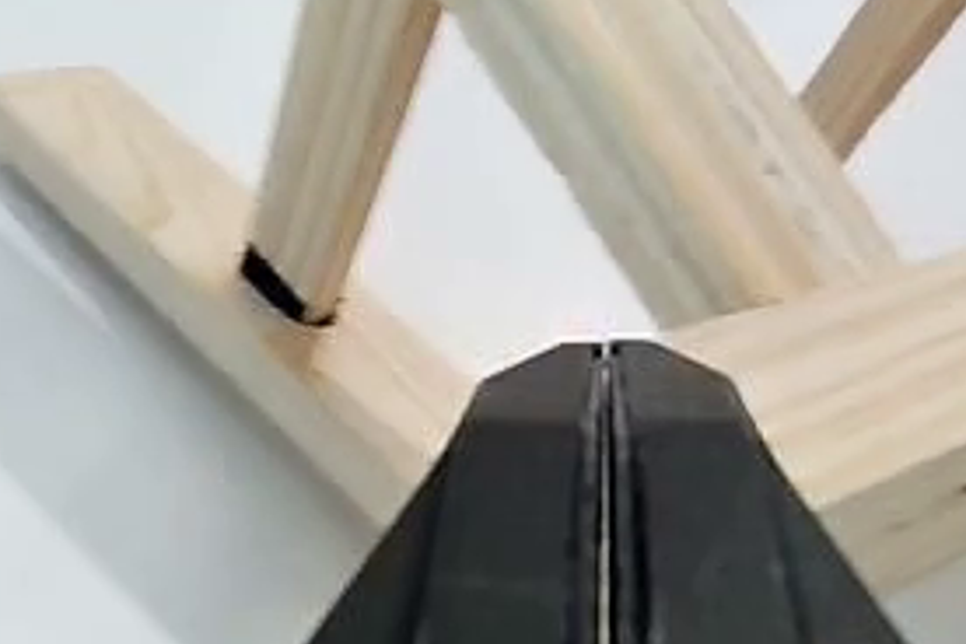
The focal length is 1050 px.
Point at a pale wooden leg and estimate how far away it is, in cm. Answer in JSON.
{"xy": [372, 8], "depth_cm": 18.5}
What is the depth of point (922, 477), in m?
0.129
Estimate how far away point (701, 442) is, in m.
0.076
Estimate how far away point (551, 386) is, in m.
0.084
